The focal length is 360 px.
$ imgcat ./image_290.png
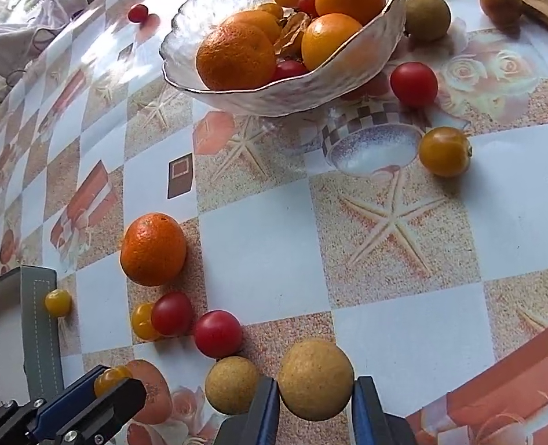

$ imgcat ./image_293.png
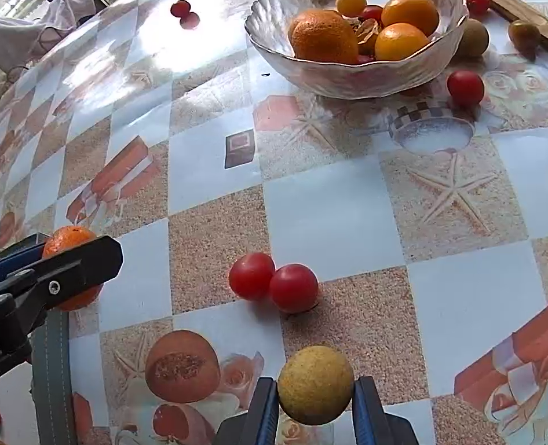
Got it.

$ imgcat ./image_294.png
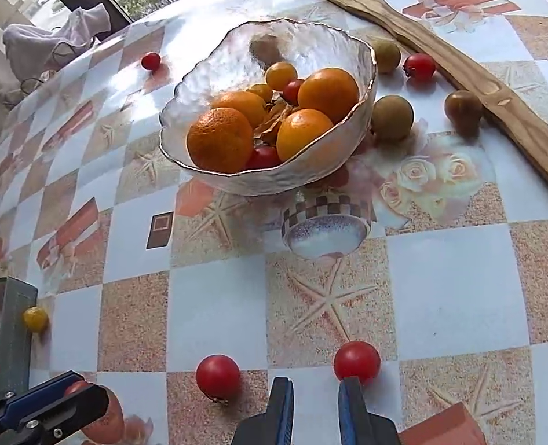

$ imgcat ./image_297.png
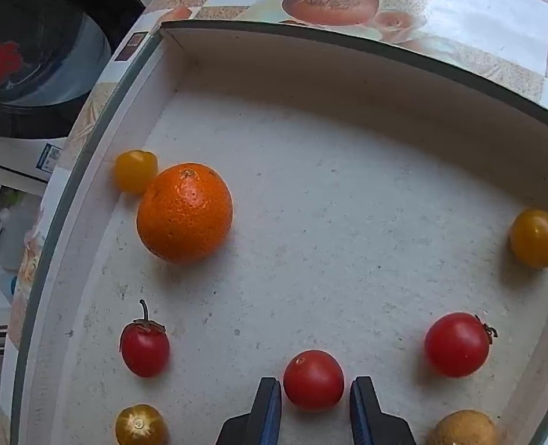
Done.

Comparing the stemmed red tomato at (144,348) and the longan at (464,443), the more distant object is the stemmed red tomato.
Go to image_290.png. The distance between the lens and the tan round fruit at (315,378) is 10.2cm.
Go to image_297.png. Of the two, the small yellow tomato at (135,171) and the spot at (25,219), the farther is the spot at (25,219).
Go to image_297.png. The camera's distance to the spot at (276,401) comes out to 10.1cm.
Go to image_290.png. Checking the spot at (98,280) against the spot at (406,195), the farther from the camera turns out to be the spot at (98,280).
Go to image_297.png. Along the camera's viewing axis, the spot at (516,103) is 9.5cm out.
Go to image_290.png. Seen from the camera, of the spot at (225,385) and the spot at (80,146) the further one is the spot at (80,146).
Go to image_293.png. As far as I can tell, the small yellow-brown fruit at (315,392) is 10.1cm from the camera.
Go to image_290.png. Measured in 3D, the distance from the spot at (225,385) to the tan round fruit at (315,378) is 5.4cm.
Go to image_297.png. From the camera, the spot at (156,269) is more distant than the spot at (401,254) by 3.3cm.
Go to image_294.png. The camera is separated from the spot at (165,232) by 23.1cm.
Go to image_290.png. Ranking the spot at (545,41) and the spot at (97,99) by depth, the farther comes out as the spot at (97,99).
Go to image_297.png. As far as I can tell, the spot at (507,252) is 11.0cm from the camera.
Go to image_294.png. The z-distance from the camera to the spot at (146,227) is 24.1cm.
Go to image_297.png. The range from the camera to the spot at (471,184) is 12.0cm.
